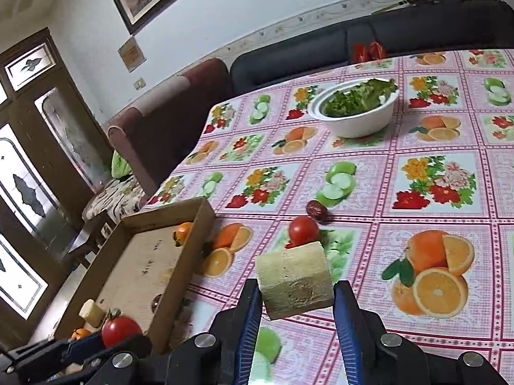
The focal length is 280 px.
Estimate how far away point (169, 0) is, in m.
1.518
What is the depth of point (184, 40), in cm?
178.0
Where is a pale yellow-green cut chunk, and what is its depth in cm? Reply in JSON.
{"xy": [294, 287], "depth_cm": 11.6}
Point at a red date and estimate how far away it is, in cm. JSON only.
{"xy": [318, 210], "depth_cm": 30.2}
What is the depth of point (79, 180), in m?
2.538
